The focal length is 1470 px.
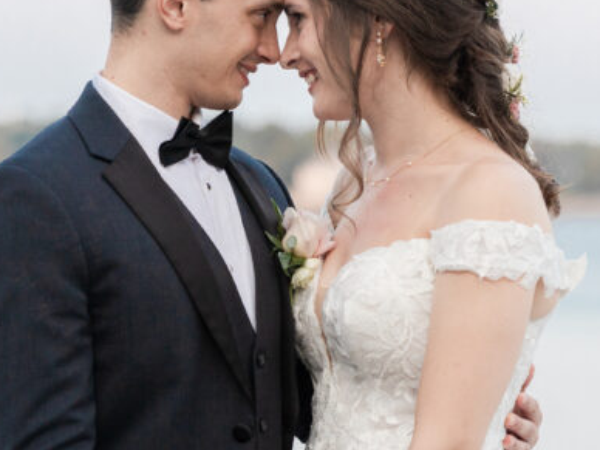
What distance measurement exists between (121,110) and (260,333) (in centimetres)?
48

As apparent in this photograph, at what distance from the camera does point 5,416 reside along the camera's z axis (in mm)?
2341

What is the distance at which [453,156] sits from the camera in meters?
2.73

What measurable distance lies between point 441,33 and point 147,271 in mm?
719

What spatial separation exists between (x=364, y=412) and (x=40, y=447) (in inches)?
24.4

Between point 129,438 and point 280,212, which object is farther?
point 280,212

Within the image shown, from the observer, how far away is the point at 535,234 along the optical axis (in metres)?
2.49

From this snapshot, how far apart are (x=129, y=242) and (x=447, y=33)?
726 millimetres

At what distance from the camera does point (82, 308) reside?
2390 mm

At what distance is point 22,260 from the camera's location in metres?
2.37

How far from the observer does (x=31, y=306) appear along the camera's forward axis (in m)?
2.34

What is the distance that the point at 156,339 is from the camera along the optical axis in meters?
2.45

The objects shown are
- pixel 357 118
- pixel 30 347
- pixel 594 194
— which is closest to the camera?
pixel 30 347

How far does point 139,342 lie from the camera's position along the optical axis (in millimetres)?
2448

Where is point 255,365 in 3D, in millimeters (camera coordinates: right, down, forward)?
(-78, 248, 2578)

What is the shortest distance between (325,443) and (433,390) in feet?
1.14

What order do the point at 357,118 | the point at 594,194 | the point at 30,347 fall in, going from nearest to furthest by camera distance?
1. the point at 30,347
2. the point at 357,118
3. the point at 594,194

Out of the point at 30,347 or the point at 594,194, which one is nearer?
the point at 30,347

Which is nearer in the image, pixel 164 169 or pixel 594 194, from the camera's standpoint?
pixel 164 169

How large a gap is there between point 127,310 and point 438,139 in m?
0.72

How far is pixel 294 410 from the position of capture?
2.72m

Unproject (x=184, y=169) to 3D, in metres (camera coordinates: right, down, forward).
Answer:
(-0.21, -0.10, 2.69)

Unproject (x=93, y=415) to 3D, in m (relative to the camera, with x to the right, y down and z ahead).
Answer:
(-0.34, 0.31, 2.39)
